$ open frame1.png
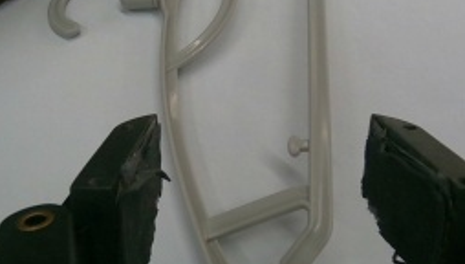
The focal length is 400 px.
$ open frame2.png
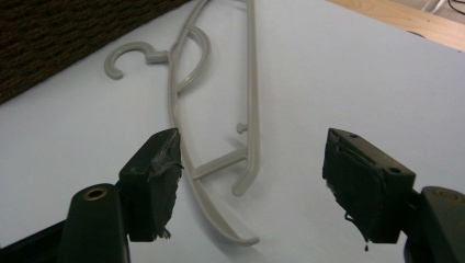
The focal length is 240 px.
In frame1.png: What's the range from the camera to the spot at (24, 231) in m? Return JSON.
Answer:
{"result_m": 0.065}
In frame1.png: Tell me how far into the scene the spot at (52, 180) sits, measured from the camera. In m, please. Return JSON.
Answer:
{"result_m": 0.214}
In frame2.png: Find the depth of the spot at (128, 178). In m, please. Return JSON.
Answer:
{"result_m": 0.070}
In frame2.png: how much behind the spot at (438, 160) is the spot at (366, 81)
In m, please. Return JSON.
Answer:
{"result_m": 0.052}
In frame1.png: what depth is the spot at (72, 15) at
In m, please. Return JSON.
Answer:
{"result_m": 0.271}
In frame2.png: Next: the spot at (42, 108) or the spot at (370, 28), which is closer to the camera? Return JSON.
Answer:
{"result": "spot at (42, 108)"}
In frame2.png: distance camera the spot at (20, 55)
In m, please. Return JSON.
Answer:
{"result_m": 0.248}
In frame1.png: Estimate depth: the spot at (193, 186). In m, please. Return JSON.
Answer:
{"result_m": 0.208}
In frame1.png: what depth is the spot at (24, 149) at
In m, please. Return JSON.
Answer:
{"result_m": 0.223}
